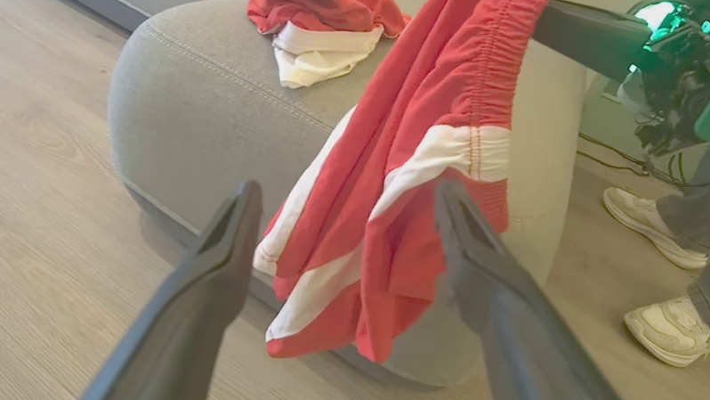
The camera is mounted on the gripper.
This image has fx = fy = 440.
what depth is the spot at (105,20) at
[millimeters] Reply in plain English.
The spot at (105,20) is at a depth of 1191 millimeters.
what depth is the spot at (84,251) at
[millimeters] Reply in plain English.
The spot at (84,251) is at a depth of 650 millimeters.
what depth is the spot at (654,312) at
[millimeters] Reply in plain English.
The spot at (654,312) is at a depth of 847 millimeters.
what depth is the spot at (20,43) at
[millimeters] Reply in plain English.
The spot at (20,43) is at a depth of 986 millimeters.
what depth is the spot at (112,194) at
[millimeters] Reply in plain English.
The spot at (112,194) is at a depth of 744 millimeters.
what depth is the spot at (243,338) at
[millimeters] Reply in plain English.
The spot at (243,338) is at a depth of 627 millimeters.
